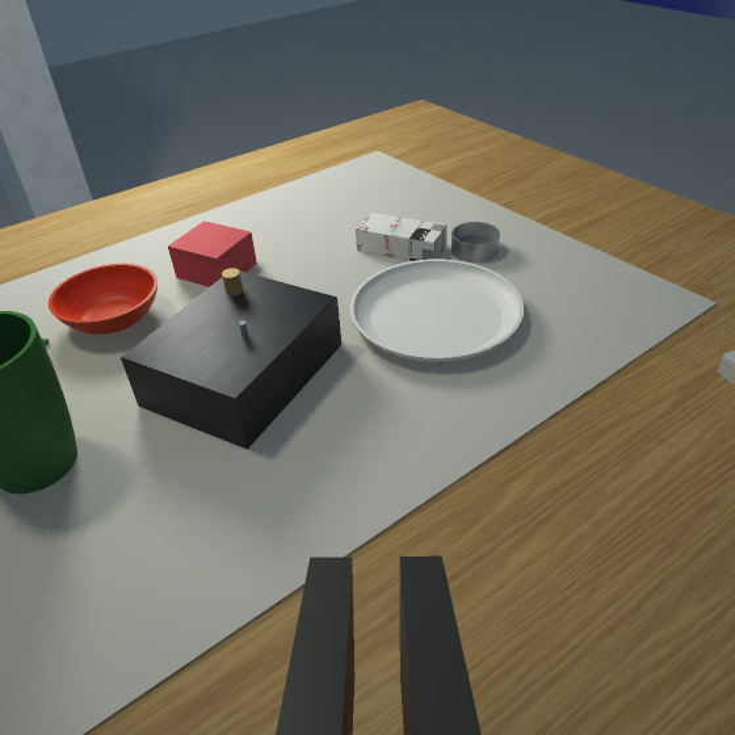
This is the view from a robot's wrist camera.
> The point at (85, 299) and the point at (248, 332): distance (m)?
about 0.193 m
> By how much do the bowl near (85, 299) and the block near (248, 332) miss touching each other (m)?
about 0.053 m
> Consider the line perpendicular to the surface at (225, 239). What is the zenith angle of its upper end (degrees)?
about 0°
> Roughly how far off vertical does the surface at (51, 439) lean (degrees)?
about 6°
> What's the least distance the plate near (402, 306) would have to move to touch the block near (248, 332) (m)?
about 0.012 m
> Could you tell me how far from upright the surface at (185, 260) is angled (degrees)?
about 0°
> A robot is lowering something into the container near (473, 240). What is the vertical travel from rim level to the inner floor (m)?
about 0.013 m
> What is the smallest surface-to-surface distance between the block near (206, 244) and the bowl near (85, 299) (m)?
about 0.030 m
